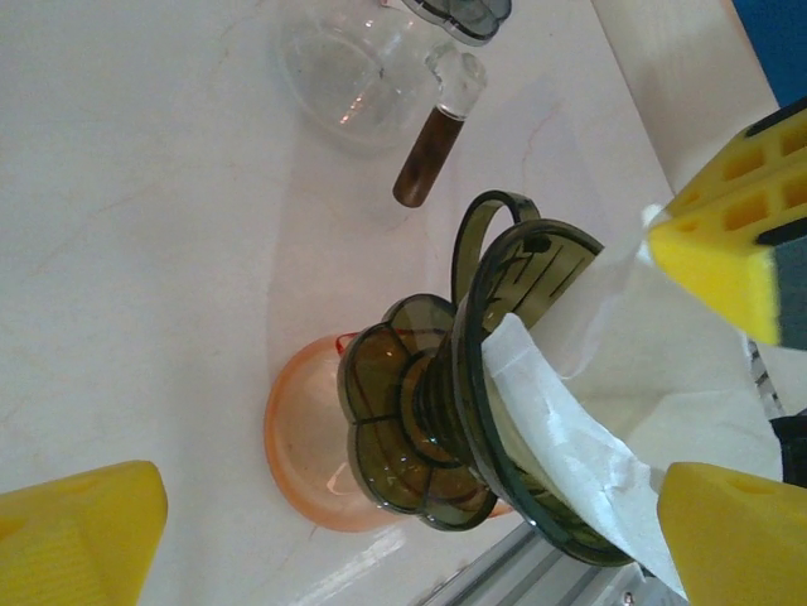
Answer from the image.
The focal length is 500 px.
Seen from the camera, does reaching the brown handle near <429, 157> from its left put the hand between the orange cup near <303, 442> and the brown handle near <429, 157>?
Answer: yes
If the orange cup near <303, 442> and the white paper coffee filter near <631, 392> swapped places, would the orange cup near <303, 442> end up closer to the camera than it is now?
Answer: yes
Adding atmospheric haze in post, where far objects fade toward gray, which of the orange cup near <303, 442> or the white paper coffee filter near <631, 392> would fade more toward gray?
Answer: the orange cup
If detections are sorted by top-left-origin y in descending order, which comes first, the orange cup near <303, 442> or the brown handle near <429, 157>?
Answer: the orange cup
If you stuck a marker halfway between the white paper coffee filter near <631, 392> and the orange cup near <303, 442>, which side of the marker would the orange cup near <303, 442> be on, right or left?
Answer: left
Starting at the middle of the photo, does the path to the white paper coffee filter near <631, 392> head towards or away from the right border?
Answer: towards
